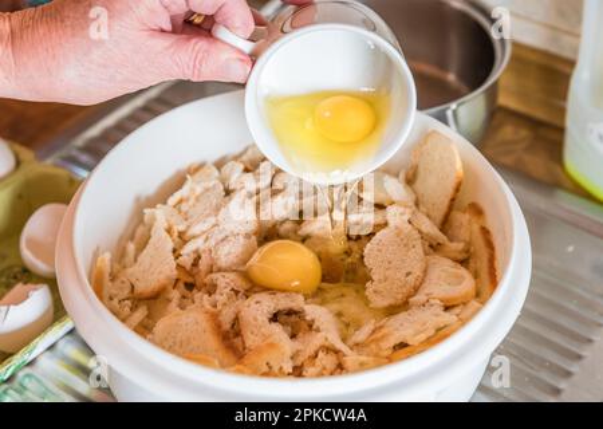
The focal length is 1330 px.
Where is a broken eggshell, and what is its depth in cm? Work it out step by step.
Location: (42, 239)
Edge pixels: (35, 272), (48, 204)
Span in the image = sqrt((48 - 35)**2 + (272 - 204)**2) = 69 px
Physical span ~ 4.3 cm
Depth = focal length * physical span / span in the image = 1330 * 4.3 / 69 = 82.9 cm
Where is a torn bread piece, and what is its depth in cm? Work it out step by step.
Location: (406, 329)
Edge pixels: (358, 350), (448, 313)
Span in the image = sqrt((448 - 358)**2 + (350 - 313)**2) = 97 px
Physical span ~ 5.0 cm
Depth = focal length * physical span / span in the image = 1330 * 5.0 / 97 = 68.6 cm
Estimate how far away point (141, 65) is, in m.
0.713
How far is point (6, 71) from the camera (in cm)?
73.4
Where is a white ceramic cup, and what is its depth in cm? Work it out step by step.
Location: (327, 74)
Edge pixels: (215, 36), (416, 106)
Span in the image = sqrt((416 - 215)**2 + (106 - 36)**2) = 213 px
Physical span ~ 11.5 cm
Depth = focal length * physical span / span in the image = 1330 * 11.5 / 213 = 71.8 cm
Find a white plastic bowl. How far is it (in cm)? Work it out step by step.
Location: (197, 382)
Edge pixels: (60, 233), (515, 314)
Span in the image = sqrt((515 - 60)**2 + (314 - 233)**2) = 462 px
Physical span ~ 23.7 cm
Depth = focal length * physical span / span in the image = 1330 * 23.7 / 462 = 68.2 cm
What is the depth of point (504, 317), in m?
0.666
